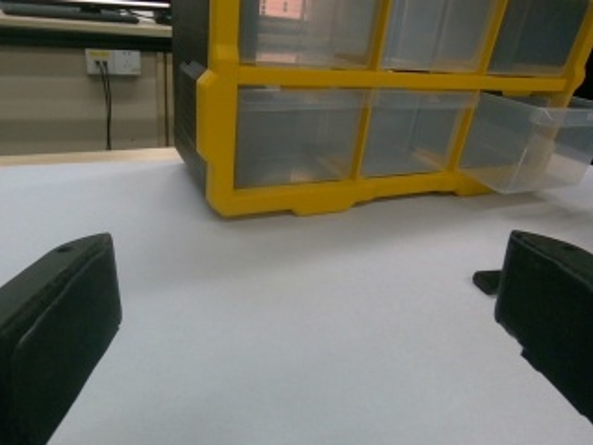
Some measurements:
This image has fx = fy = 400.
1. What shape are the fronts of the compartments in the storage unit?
The fronts are roughly rectangular.
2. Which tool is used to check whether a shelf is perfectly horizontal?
A spirit level
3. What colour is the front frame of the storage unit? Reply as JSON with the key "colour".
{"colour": "yellow"}
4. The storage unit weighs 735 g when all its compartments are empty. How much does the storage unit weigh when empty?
735 g
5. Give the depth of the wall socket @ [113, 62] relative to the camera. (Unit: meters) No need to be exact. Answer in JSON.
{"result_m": 1.59}
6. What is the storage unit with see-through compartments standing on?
It is standing on a pale tabletop.
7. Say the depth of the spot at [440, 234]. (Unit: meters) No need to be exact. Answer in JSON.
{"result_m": 0.35}
